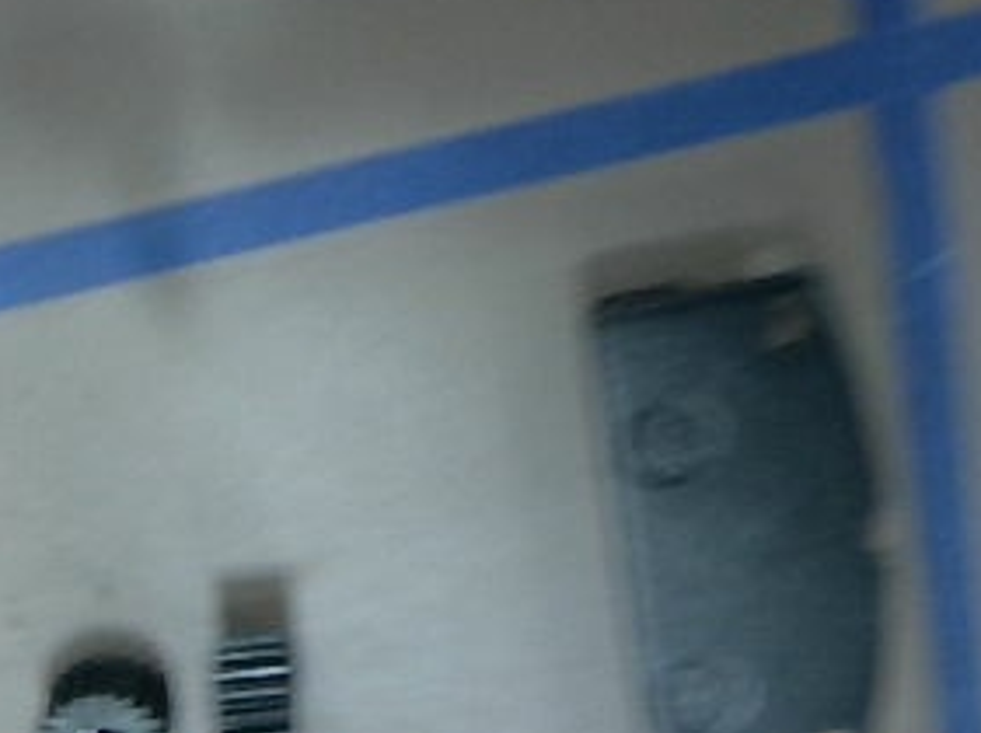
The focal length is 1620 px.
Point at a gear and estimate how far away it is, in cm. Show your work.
Position in the image: (109, 724)
Endpoints: (40, 729), (169, 729)
Span in the image = 169 - 40 = 129 px
Actual span ~ 2.1 cm
Depth = focal length * actual span / span in the image = 1620 * 2.1 / 129 = 26.4 cm
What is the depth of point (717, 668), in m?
0.25
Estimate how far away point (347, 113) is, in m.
0.23
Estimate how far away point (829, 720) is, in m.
0.26
